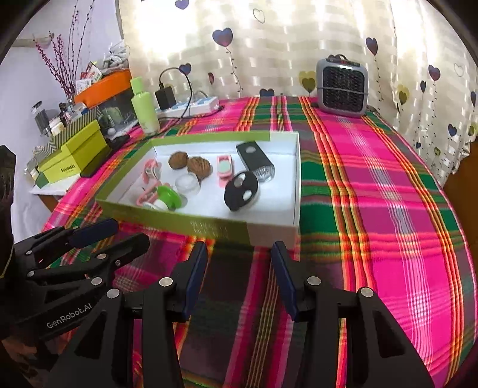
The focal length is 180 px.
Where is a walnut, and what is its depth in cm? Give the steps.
Position in the image: (200, 166)
Edges: (189, 159), (209, 175)
Size in pixels = √((209 - 189)² + (175 - 159)²) = 26 px
Physical size ≈ 3.2 cm
Distance = focal length × physical size / size in pixels = 180 × 3.2 / 26 = 22.2 cm
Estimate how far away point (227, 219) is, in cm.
13.6
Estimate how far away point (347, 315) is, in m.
0.061
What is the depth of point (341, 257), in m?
0.131
